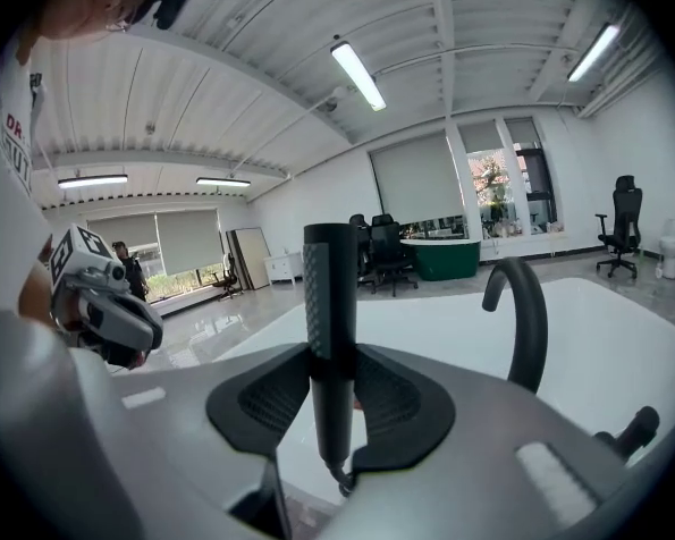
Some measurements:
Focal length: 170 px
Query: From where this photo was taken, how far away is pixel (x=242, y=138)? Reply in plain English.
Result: Pixel (x=242, y=138) sits about 2.08m away.
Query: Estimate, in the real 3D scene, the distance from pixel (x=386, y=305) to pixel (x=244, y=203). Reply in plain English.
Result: Estimated: 5.47m.
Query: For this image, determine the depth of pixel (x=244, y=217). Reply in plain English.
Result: That's 4.71m.
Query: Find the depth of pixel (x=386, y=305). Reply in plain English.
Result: Around 0.79m.
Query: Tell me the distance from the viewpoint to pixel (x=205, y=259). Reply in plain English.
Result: The camera is 3.95m from pixel (x=205, y=259).
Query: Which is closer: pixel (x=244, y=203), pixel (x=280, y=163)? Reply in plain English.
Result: Going with pixel (x=280, y=163).
